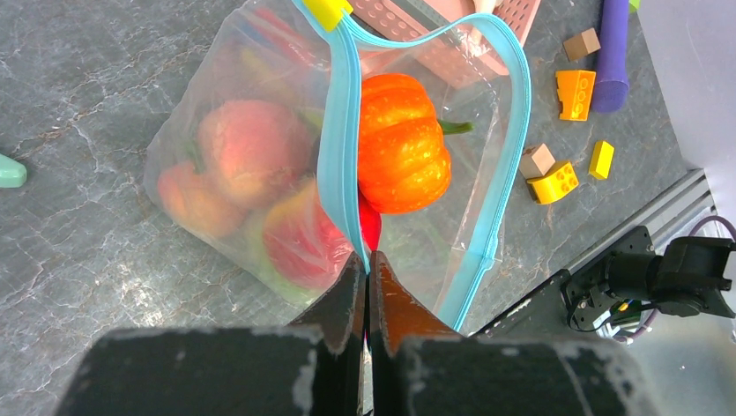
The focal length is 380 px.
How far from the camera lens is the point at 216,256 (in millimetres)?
337

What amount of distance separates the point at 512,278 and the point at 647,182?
317mm

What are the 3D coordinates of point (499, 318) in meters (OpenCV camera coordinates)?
(0.160, 0.135, 0.460)

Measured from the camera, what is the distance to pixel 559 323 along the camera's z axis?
1.627 ft

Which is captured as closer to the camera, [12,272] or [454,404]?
[454,404]

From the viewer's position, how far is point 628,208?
57.2cm

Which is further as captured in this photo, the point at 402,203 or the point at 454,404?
the point at 402,203

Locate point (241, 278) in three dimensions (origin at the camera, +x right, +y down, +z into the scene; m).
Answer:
(-0.114, 0.063, 0.344)

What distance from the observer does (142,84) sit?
321 mm

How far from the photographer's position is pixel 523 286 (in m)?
0.477

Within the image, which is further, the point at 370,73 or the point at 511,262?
the point at 511,262

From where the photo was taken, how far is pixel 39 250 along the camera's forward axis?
28.8 cm

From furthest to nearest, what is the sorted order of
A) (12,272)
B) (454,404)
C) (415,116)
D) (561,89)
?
(561,89) > (12,272) > (415,116) > (454,404)

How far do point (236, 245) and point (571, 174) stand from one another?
400mm

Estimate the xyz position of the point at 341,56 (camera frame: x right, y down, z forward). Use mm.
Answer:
(-9, -51, 129)

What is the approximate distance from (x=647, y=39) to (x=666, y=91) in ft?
0.309

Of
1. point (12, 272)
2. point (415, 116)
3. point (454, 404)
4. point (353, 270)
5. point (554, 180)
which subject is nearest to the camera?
point (454, 404)

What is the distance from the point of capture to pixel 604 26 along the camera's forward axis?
0.544m

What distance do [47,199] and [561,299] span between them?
557 millimetres

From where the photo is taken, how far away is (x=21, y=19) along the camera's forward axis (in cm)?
29.2

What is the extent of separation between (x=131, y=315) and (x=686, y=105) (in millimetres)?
837

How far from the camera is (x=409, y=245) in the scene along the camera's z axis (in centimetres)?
41.5

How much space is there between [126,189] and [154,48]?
12.3cm
